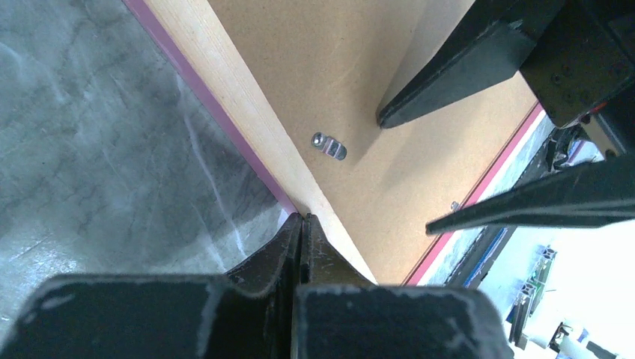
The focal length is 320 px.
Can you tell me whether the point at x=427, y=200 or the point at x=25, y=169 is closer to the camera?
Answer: point at x=25, y=169
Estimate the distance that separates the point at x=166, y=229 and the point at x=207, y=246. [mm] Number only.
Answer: 21
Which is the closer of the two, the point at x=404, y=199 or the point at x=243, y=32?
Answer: point at x=243, y=32
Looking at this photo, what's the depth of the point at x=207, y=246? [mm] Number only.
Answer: 142
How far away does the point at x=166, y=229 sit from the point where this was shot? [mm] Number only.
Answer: 127
